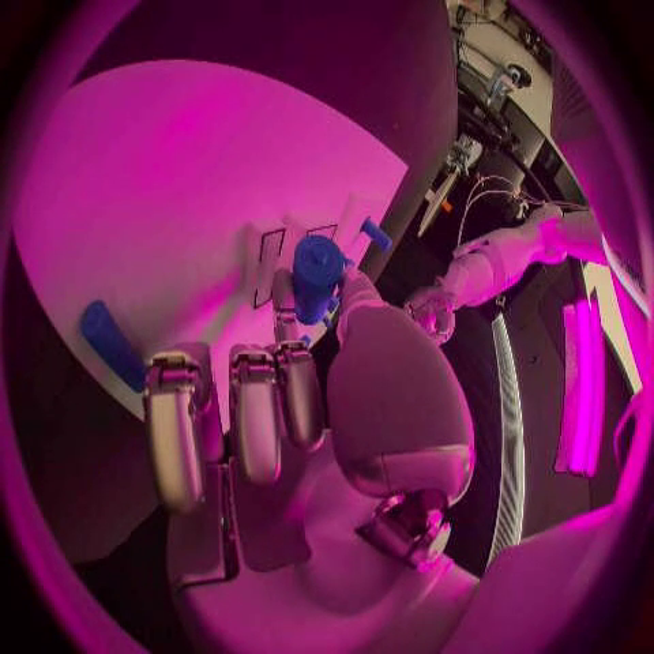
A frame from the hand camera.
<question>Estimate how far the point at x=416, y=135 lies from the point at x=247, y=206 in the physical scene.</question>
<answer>0.269 m</answer>
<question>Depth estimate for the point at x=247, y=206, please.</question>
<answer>0.091 m</answer>
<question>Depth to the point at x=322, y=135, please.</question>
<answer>0.096 m</answer>
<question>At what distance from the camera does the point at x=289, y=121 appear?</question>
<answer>0.075 m</answer>
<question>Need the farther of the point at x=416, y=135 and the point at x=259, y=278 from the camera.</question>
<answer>the point at x=416, y=135</answer>
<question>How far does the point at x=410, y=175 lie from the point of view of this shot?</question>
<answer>0.279 m</answer>
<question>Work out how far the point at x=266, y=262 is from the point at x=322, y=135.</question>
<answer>0.079 m</answer>
